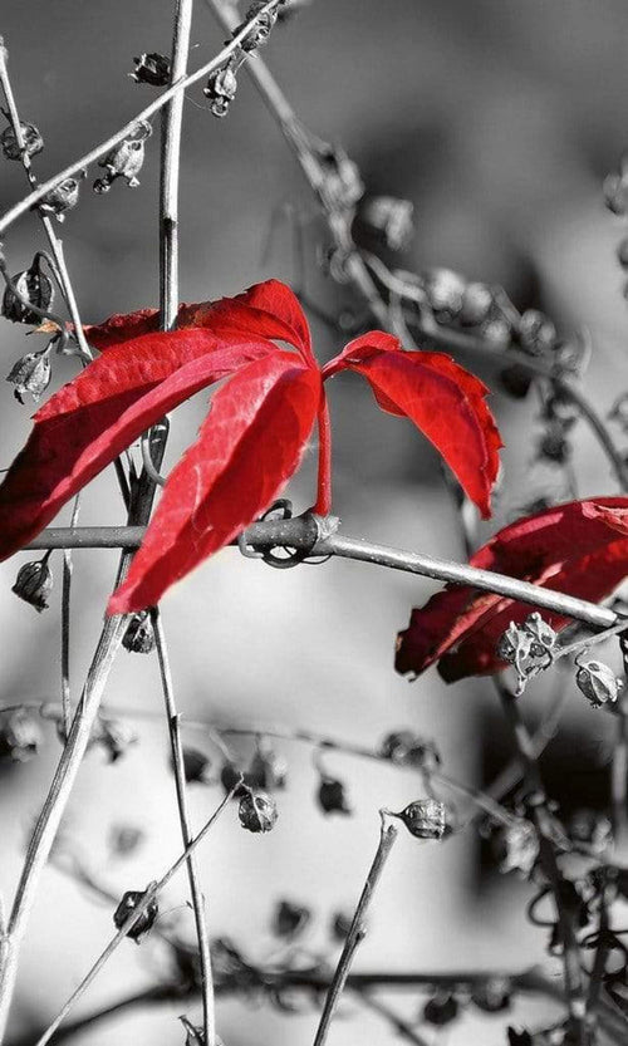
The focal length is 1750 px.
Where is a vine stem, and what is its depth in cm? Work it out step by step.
Pixel: (357, 551)
Endpoints: (30, 541), (618, 617)
Apparent size = √((618 − 30)² + (617 − 541)²) = 593 px
Physical size ≈ 11.4 cm
Depth = focal length × physical size ÷ apparent size = 1750 × 11.4 ÷ 593 = 33.6 cm
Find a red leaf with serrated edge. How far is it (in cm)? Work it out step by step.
Pixel: (226, 474)
Endpoints: (126, 612), (302, 366)
Apparent size = √((302 − 126)² + (612 − 366)²) = 302 px
Physical size ≈ 5.4 cm
Depth = focal length × physical size ÷ apparent size = 1750 × 5.4 ÷ 302 = 31.3 cm
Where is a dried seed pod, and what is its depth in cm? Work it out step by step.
Pixel: (124, 160)
Endpoints: (101, 192), (150, 124)
Apparent size = √((150 − 101)² + (192 − 124)²) = 84 px
Physical size ≈ 1.7 cm
Depth = focal length × physical size ÷ apparent size = 1750 × 1.7 ÷ 84 = 35.4 cm
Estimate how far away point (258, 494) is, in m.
0.310
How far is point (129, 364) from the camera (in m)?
0.337
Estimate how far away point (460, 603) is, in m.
0.386
